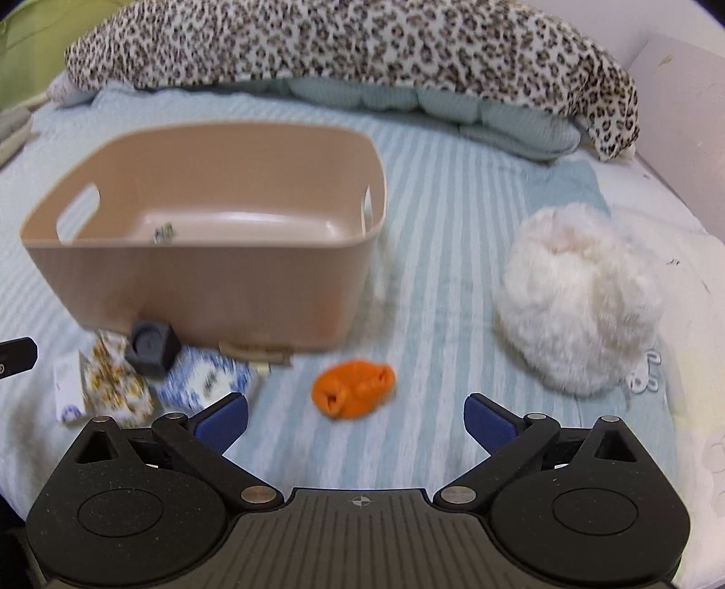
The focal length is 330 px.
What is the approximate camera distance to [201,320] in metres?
0.221

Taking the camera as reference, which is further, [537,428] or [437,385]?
[437,385]

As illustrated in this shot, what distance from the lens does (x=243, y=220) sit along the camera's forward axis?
1.174 feet

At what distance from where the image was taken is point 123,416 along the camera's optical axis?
0.191 metres

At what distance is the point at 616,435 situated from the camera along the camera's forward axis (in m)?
0.071

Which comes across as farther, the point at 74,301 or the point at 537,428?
the point at 74,301

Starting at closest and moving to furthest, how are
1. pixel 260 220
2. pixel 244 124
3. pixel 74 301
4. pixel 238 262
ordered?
pixel 238 262, pixel 74 301, pixel 244 124, pixel 260 220

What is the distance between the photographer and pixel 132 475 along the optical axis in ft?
0.178

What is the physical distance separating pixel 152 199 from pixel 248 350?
9.61 inches

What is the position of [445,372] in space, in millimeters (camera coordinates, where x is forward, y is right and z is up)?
(277, 72, -45)

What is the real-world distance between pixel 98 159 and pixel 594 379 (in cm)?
53.1

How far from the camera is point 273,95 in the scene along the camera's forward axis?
640 millimetres

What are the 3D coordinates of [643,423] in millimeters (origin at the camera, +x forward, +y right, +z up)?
(260, 309, -115)

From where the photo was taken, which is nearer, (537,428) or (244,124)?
(537,428)

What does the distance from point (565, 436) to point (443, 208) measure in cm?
40.1

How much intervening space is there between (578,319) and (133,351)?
1.139ft

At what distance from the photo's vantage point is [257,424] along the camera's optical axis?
0.747ft

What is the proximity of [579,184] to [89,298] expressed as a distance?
76.5cm

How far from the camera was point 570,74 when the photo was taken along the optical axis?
0.441 meters

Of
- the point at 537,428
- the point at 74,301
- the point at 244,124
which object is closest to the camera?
the point at 537,428

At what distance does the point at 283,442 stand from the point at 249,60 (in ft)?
2.481

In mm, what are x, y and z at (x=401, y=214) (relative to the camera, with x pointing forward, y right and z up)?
(404, 51, 128)

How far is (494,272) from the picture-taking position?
36.4 centimetres
